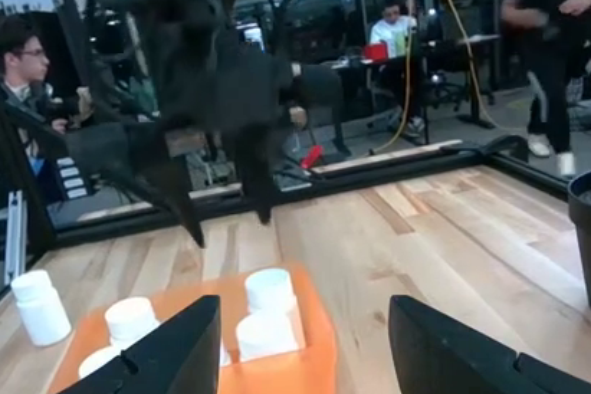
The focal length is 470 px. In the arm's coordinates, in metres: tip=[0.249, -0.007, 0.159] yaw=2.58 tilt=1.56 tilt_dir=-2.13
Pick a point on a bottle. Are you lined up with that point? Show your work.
Bottle: pixel (40, 308)
Going straight down, the gripper lands: below the image
Error right in the image ≈ -0.273 m
Error up in the image ≈ 0.316 m
Image right, in the arm's axes = (cos(yaw), sin(yaw)) = (cos(2.58), sin(2.58)) = (-0.846, 0.533)
Image up, in the arm's axes = (-sin(yaw), cos(yaw)) = (-0.533, -0.846)
Move = error right · image right + error up · image up = -0.273 · (-0.846, 0.533) + 0.316 · (-0.533, -0.846) = (0.063, -0.413) m
Goal = tip + move = (0.249, -0.007) + (0.063, -0.413) = (0.312, -0.420) m
Distance to move = √(0.063² + (-0.413)²) = 0.418 m
Lined up (within 0.02 m)? 0.418 ≥ 0.02, so no
